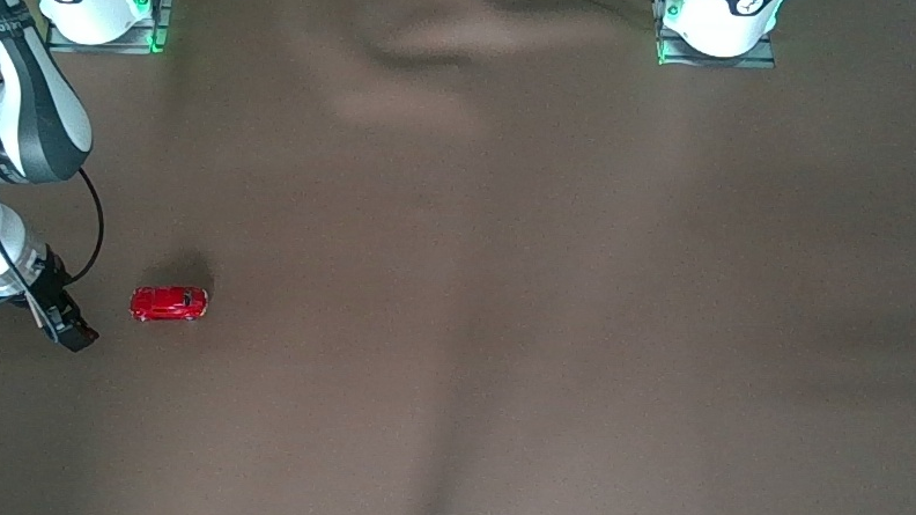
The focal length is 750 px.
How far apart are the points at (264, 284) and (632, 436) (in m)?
0.570
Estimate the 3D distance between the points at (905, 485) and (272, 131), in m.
1.050
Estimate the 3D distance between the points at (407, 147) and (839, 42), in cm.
74.8
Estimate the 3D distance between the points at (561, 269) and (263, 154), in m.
0.497
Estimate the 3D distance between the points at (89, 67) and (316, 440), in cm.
72.7
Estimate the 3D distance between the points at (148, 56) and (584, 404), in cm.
89.5
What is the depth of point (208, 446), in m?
1.044
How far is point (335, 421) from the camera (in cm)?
105.3
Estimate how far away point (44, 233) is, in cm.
114.7
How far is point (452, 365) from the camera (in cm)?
108.0
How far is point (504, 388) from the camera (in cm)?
106.9
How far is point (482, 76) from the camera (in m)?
1.226
